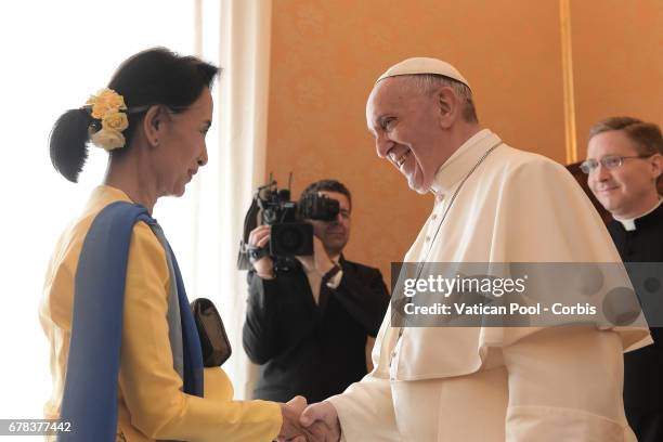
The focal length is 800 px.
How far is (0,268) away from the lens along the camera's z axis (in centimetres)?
322

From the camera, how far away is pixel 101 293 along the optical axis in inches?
63.8

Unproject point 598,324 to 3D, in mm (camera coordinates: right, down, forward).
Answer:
(579, 224, 1732)

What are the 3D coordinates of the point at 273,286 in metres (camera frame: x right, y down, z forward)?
(-0.24, 0.27, 3.26)

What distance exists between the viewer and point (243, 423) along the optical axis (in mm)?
1784

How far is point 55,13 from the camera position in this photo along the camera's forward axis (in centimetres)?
352

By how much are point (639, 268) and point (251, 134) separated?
1.81 m

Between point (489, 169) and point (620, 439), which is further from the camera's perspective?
point (489, 169)

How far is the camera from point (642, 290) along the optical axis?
3.06 meters

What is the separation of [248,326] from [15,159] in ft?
3.92

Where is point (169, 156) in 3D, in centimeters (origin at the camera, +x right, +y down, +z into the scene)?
(-39, -15, 192)

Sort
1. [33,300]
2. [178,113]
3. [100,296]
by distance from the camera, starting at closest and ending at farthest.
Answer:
[100,296], [178,113], [33,300]

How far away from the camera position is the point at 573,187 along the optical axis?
1904 mm

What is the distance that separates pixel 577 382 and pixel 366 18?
3120mm

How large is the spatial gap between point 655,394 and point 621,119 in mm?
1156

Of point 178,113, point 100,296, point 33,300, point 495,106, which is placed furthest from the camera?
point 495,106

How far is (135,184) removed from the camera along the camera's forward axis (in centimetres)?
189

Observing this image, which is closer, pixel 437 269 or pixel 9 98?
pixel 437 269

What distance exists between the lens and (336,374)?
324cm

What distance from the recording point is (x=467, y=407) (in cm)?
186

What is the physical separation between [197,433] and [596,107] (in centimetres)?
373

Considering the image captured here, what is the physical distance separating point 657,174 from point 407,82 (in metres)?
1.50

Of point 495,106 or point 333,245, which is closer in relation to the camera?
point 333,245
